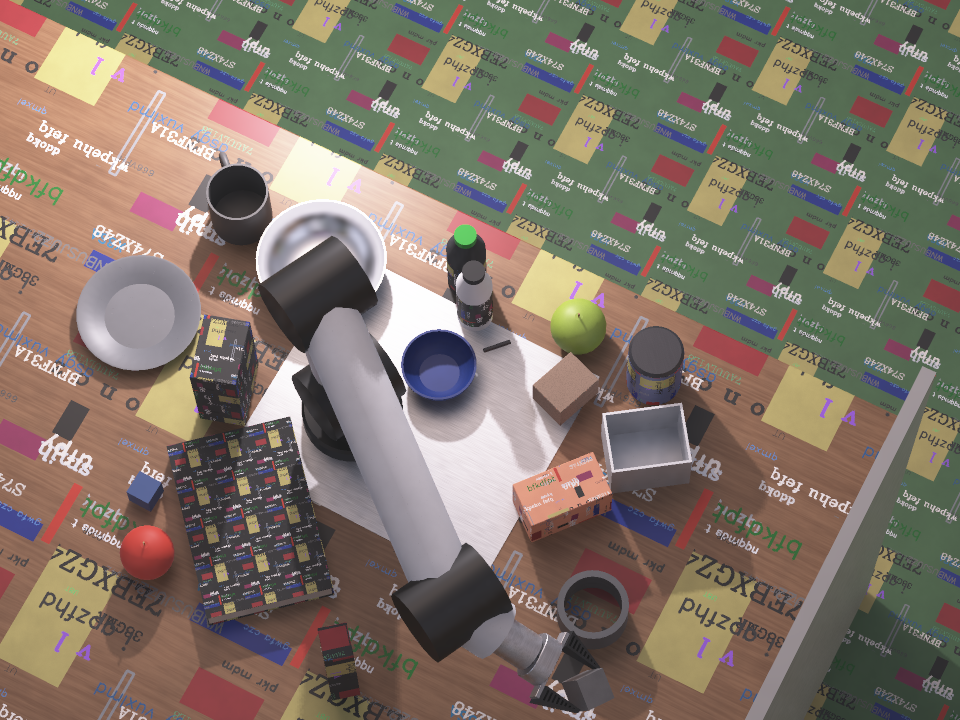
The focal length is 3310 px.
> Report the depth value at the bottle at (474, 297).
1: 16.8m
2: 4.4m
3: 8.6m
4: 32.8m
2
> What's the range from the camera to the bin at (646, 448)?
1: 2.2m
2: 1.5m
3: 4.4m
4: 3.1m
3
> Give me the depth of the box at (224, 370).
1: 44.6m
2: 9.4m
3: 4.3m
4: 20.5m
3
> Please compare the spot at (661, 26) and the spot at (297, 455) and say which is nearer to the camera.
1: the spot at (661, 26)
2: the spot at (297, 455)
2
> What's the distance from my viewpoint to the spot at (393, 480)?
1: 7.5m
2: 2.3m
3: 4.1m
3
